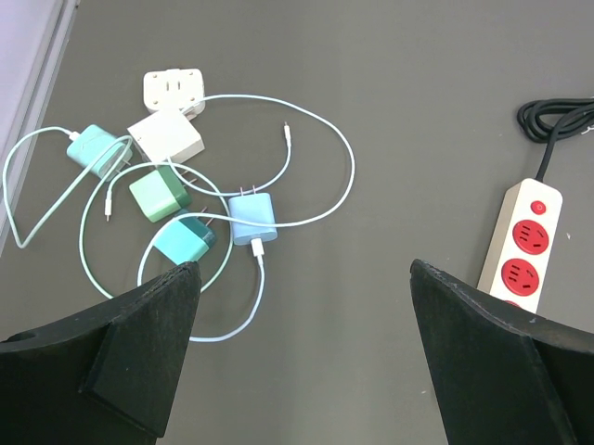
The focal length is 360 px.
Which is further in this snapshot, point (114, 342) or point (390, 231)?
point (390, 231)

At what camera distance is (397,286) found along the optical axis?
0.361 metres

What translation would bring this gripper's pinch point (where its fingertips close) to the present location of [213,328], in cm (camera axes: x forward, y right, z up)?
(18.5, -8.3, -7.8)

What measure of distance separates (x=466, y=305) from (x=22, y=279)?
0.391 meters

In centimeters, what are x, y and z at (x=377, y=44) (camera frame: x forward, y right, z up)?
(47.2, 9.9, 23.4)

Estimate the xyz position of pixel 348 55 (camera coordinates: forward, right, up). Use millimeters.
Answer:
(462, 60, 215)

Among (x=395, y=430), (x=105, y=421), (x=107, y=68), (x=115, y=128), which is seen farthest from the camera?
(x=107, y=68)

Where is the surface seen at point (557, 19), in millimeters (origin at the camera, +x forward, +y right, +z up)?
(515, 367, 292)

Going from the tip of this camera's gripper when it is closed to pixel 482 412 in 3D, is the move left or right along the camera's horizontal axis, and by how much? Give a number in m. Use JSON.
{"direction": "right", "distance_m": 0.044}

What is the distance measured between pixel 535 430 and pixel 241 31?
50.4 centimetres

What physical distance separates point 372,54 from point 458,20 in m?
0.145

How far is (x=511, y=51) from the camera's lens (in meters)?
0.487

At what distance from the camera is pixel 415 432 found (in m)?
0.316

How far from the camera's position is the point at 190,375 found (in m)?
0.319

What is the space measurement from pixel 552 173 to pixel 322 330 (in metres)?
0.328

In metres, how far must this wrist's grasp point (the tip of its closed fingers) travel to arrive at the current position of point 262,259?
0.205

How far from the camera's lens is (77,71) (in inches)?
16.68

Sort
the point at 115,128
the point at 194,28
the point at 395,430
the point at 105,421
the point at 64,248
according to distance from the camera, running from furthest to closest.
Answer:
1. the point at 194,28
2. the point at 115,128
3. the point at 64,248
4. the point at 395,430
5. the point at 105,421

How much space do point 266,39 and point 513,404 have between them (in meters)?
0.482

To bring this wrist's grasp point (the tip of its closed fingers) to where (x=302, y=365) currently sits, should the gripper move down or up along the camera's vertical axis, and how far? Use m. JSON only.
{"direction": "down", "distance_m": 0.111}

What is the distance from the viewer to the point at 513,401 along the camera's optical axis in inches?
2.95

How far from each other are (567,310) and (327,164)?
289 mm

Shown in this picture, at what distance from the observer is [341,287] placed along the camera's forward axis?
356 mm

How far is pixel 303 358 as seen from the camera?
331 mm

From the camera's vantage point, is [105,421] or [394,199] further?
[394,199]

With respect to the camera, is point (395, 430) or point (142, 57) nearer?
point (395, 430)

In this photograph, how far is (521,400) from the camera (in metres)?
0.072
